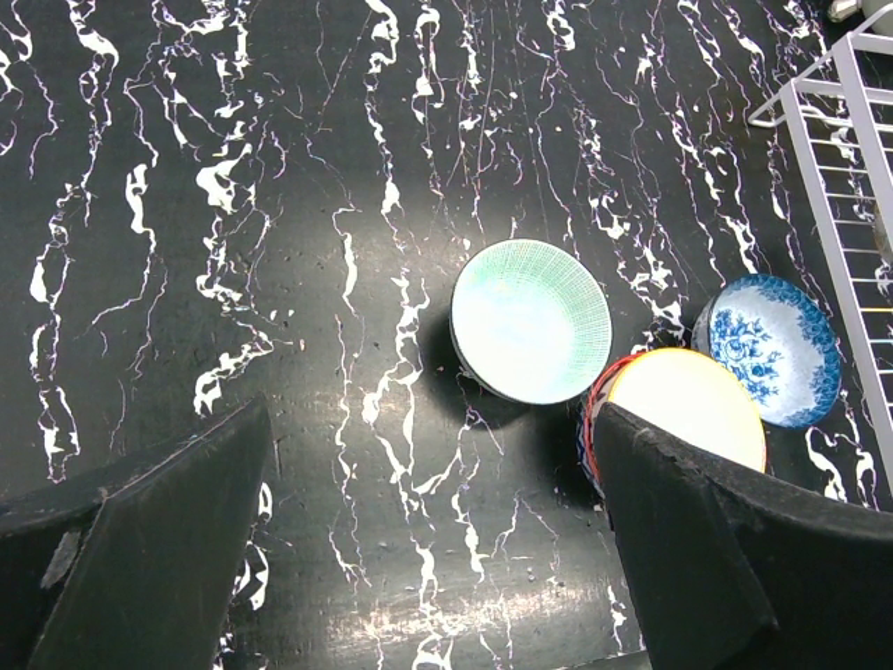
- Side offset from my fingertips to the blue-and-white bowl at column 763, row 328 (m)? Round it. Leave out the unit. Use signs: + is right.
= 0.27
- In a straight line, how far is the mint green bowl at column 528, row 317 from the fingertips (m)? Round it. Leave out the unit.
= 0.25
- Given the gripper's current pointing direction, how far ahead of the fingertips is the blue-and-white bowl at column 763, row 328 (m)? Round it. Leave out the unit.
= 0.21
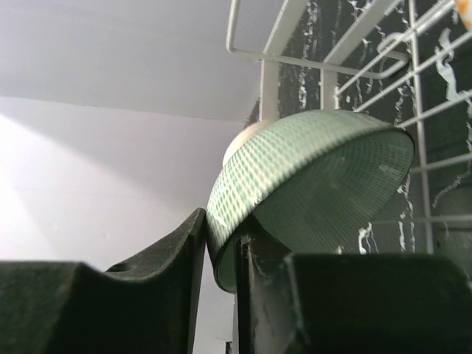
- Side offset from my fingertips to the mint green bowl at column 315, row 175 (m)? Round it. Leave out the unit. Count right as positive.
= 0.05
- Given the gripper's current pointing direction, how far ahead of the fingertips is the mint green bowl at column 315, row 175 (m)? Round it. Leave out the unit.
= 0.03
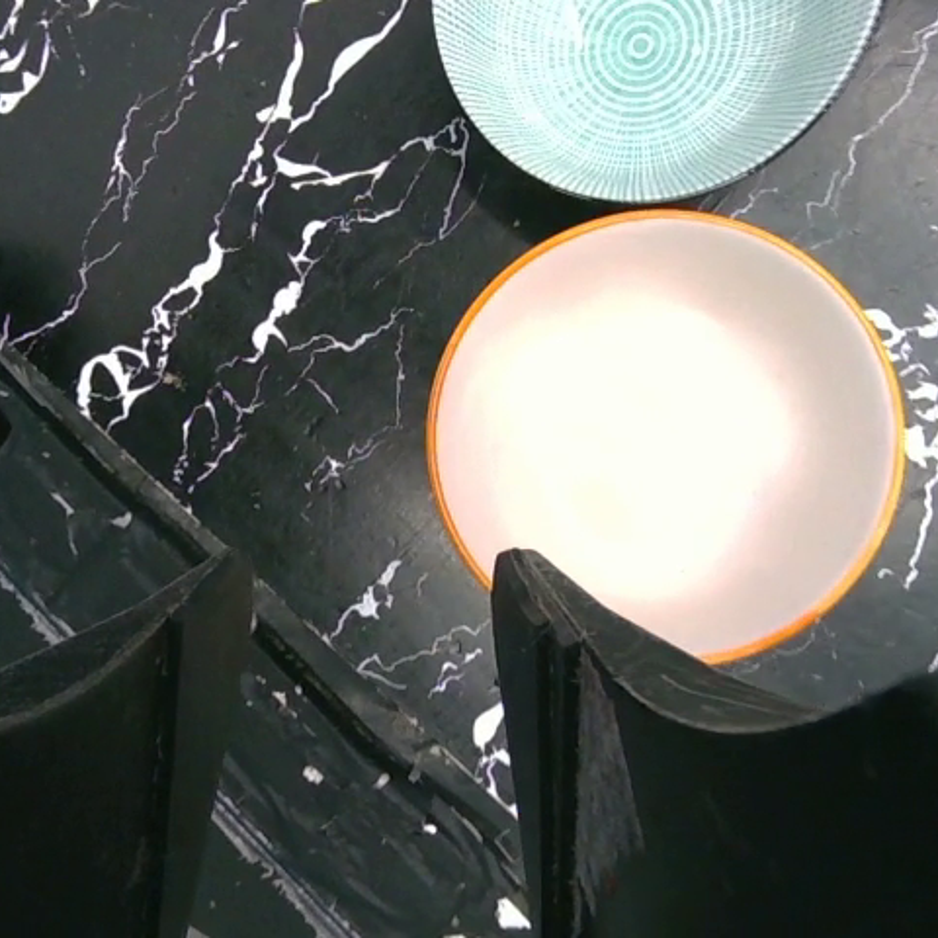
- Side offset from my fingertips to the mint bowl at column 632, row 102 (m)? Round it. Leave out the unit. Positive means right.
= 0.07
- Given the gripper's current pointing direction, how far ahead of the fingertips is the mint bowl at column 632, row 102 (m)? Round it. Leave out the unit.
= 0.14
